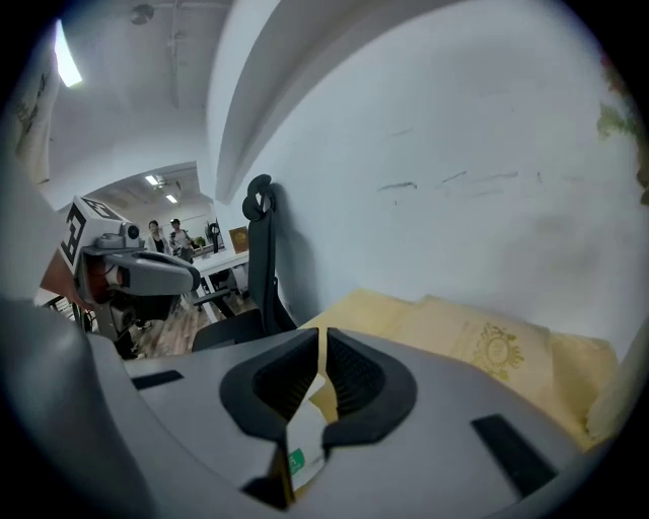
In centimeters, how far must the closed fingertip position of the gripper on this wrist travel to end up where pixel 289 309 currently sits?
102.3

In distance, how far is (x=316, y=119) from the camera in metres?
0.348

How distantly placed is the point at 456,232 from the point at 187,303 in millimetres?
3458

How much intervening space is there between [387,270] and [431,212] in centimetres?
16.0

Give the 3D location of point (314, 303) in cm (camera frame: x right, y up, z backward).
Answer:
(-4.2, -22.4, -69.6)

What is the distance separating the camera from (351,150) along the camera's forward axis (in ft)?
1.023

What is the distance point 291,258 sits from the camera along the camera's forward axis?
742 millimetres

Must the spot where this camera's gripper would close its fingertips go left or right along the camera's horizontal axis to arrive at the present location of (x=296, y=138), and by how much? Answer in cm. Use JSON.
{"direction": "left", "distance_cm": 8.4}

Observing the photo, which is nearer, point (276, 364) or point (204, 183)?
point (276, 364)

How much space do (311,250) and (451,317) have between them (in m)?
0.470

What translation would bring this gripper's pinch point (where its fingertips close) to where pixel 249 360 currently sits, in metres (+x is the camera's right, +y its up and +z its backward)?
(-0.027, 0.005, 0.048)

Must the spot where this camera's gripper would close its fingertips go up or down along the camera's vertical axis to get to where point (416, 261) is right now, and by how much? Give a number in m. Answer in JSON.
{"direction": "up", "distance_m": 0.042}

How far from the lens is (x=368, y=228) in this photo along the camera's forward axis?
1.150 ft

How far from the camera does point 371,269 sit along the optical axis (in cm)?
37.9

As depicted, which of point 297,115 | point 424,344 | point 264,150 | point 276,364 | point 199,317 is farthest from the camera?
point 199,317

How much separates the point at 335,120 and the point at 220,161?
1033 millimetres

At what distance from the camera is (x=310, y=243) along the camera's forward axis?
565mm

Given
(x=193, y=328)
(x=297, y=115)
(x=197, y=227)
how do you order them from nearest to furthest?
1. (x=297, y=115)
2. (x=193, y=328)
3. (x=197, y=227)

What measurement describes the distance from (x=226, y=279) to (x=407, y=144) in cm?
262.5

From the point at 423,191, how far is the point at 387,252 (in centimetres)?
14.9

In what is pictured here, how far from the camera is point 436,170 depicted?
20.2 centimetres

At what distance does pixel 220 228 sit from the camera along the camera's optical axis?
198.0 centimetres

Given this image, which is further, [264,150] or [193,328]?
[193,328]

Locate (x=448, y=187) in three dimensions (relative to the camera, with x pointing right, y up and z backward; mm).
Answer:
(203, 112, -197)

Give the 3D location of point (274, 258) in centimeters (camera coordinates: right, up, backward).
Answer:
(-17.2, -1.2, -51.9)

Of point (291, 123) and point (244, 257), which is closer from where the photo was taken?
point (291, 123)

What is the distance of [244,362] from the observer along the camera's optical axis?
0.183ft
